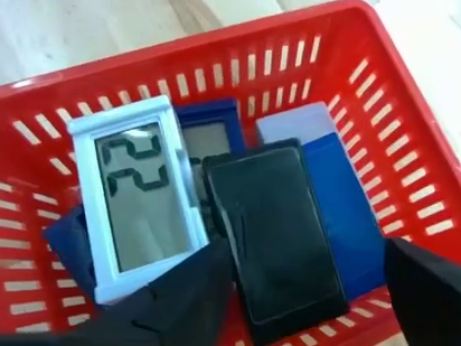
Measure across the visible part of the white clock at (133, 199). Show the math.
Physical span ≈ 3.5 cm
Edges: (85, 211), (194, 185)
Span in the image = √((194 - 85)² + (211 - 185)²) = 112 px
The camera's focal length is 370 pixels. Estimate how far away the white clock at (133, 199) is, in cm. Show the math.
Distance = focal length × physical span / span in the image = 370 × 3.5 / 112 = 11.6 cm
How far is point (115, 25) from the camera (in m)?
0.188
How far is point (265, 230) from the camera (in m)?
0.122
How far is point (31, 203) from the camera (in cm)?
13.2
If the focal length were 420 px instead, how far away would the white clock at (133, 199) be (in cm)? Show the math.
Distance = focal length × physical span / span in the image = 420 × 3.5 / 112 = 13.1 cm
